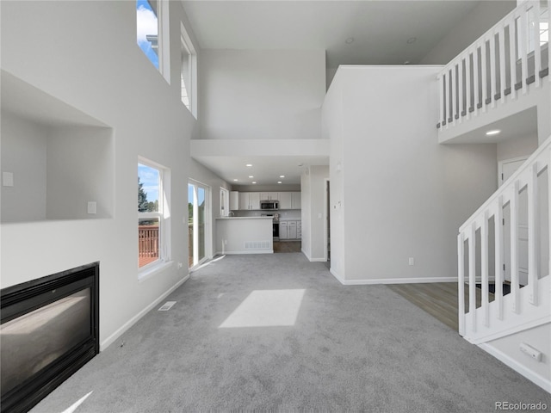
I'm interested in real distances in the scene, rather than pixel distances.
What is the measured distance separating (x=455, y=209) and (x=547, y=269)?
142cm

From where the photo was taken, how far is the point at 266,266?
16.3ft

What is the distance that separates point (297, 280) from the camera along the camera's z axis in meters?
3.90

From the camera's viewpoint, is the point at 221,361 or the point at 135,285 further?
the point at 135,285

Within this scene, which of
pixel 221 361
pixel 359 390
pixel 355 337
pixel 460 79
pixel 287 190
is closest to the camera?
pixel 359 390

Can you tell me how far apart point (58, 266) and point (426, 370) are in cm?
273

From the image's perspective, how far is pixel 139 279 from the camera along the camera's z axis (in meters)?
2.59

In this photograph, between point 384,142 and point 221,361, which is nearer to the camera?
point 221,361

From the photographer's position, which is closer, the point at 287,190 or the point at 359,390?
the point at 359,390

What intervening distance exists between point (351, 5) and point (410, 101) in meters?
2.11

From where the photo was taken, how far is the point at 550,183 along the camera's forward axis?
5.03 feet

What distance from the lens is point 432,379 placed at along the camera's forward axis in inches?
63.2

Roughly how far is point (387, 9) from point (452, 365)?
5.44 m

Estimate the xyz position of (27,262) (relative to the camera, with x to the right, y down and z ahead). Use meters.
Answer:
(-1.51, 0.34, 1.42)

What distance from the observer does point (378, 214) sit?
3619mm

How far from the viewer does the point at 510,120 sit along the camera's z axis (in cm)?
272

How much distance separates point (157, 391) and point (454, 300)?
3.36 m

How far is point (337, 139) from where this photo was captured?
387cm

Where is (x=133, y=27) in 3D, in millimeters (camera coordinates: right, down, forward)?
(-1484, -1870, 2422)

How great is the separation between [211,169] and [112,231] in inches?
140

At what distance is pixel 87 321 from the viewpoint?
1896 millimetres

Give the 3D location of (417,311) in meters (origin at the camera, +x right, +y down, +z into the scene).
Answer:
(1.62, 1.20, 2.65)

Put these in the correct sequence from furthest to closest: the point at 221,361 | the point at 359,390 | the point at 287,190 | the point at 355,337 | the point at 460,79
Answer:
the point at 287,190 → the point at 460,79 → the point at 355,337 → the point at 221,361 → the point at 359,390
